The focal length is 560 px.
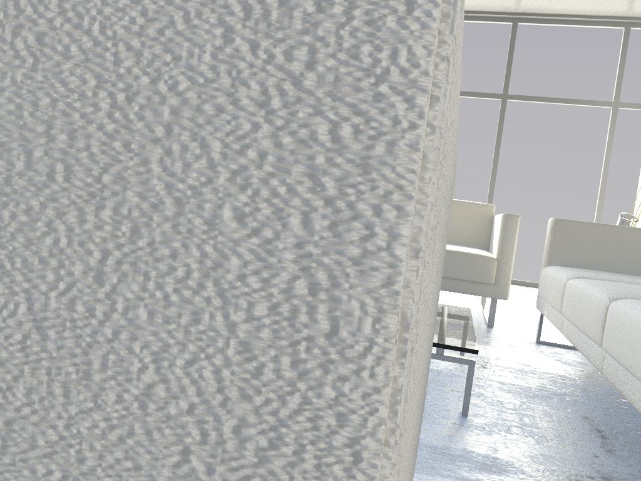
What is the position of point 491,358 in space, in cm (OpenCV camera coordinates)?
(67, 46, 218)

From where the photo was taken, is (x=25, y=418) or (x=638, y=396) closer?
(x=25, y=418)

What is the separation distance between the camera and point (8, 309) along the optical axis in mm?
185

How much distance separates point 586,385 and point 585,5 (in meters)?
4.01

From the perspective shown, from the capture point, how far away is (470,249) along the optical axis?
2.98 meters

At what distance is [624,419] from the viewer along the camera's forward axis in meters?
1.63

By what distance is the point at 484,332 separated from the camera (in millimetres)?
2695

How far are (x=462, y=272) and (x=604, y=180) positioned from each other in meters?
2.93

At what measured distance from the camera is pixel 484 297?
3.60m

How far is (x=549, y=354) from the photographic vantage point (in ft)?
7.80

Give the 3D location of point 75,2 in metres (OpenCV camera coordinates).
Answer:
(-0.08, -0.08, 0.18)

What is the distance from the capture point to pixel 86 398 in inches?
7.1

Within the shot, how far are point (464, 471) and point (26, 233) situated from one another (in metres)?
1.15

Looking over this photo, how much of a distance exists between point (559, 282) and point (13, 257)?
2189 millimetres

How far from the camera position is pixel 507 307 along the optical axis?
3660 mm

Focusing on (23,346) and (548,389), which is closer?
(23,346)

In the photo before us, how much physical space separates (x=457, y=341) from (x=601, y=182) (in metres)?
4.21

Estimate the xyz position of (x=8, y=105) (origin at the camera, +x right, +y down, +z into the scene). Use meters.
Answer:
(-0.10, -0.04, 0.18)

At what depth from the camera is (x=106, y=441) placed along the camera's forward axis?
18 cm

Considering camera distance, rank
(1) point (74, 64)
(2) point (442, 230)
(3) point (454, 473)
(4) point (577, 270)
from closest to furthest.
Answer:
1. (1) point (74, 64)
2. (2) point (442, 230)
3. (3) point (454, 473)
4. (4) point (577, 270)

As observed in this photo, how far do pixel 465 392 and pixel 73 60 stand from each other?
57.4 inches

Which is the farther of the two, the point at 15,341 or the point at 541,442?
the point at 541,442

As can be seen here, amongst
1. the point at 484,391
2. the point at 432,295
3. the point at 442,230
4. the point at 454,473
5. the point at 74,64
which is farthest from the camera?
the point at 484,391
